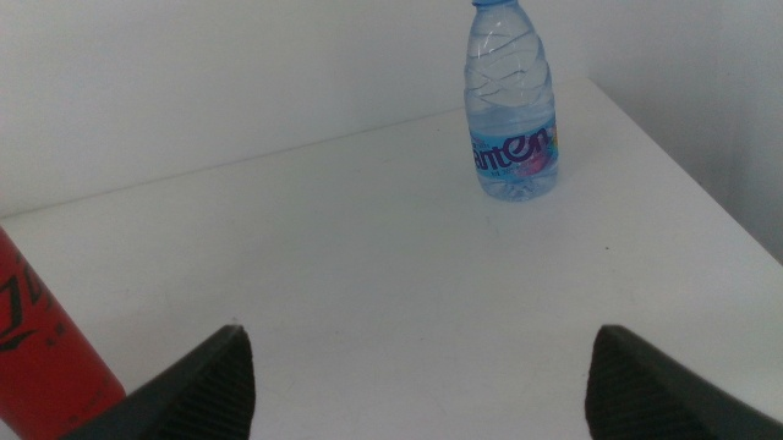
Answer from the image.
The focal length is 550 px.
Q1. The red can or the bottle @ 509,98: which one is nearer the fingertips?
A1. The red can

